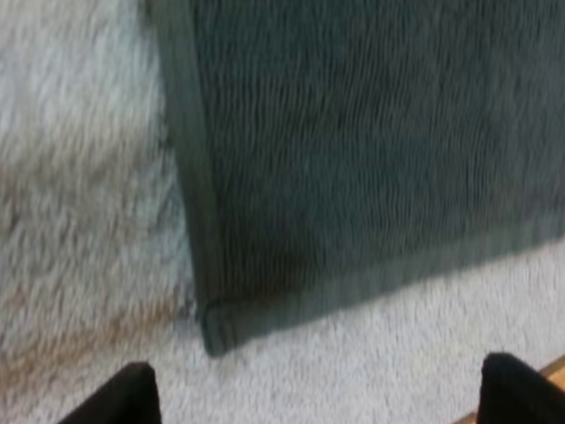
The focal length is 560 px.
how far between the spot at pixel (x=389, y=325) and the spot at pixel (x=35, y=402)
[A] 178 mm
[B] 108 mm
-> B
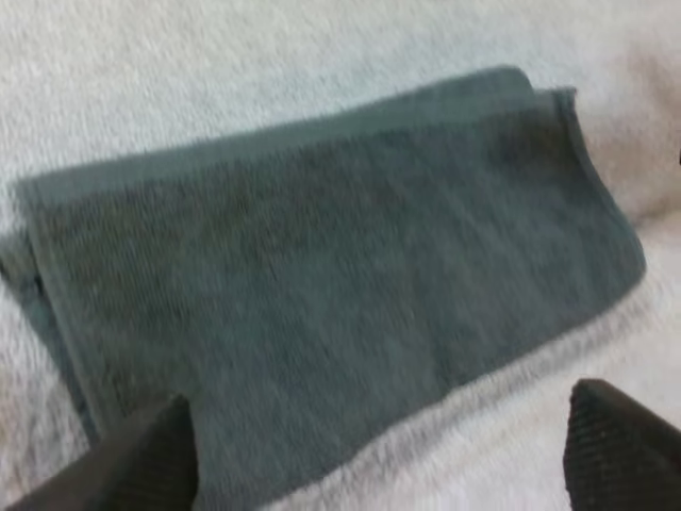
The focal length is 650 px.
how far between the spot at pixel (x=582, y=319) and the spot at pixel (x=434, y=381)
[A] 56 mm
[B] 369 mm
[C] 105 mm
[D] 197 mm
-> C
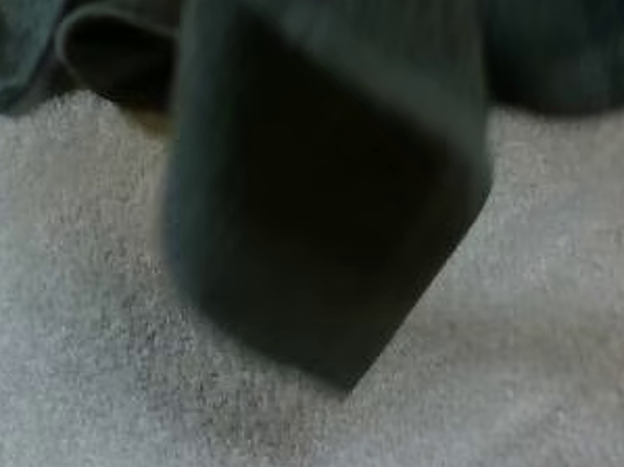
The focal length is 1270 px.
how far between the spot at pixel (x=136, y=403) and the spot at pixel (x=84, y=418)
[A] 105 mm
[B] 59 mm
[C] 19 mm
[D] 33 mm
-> C
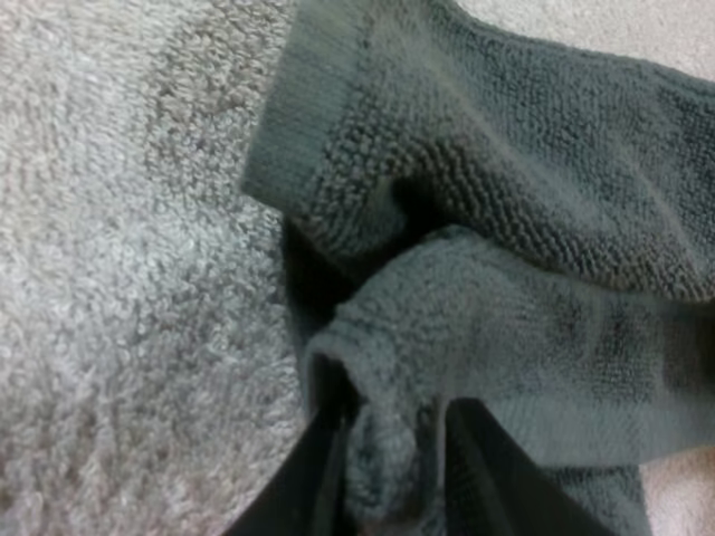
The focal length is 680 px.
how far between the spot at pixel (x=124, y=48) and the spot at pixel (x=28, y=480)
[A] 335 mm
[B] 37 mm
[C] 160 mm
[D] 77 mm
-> D
